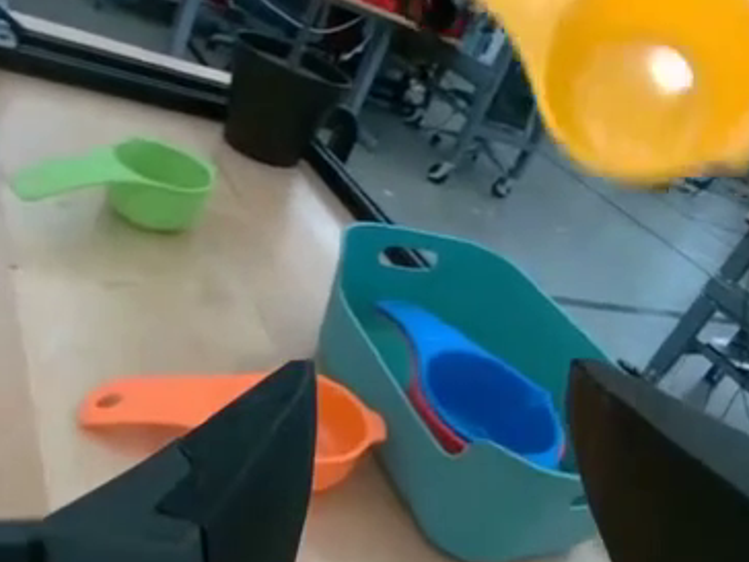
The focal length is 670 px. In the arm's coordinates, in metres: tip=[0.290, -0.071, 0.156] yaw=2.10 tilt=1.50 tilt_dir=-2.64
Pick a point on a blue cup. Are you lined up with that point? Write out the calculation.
Blue cup: pixel (492, 404)
Going straight down, the gripper lands: below the picture
Error right in the picture ≈ 0.117 m
Error up in the picture ≈ 0.220 m
Picture right, in the arm's axes = (cos(yaw), sin(yaw)) = (cos(2.10), sin(2.10)) = (-0.505, 0.863)
Picture up, in the arm's axes = (-sin(yaw), cos(yaw)) = (-0.863, -0.505)
Move = error right * picture right + error up * picture up = 0.117 * (-0.505, 0.863) + 0.220 * (-0.863, -0.505) = (-0.249, -0.010) m
Goal = tip + move = (0.290, -0.071) + (-0.249, -0.010) = (0.041, -0.081) m
Length of the move = sqrt((-0.249)^2 + (-0.010)^2) = 0.249 m
Lined up (within 0.02 m)? 0.249 >= 0.02, so no
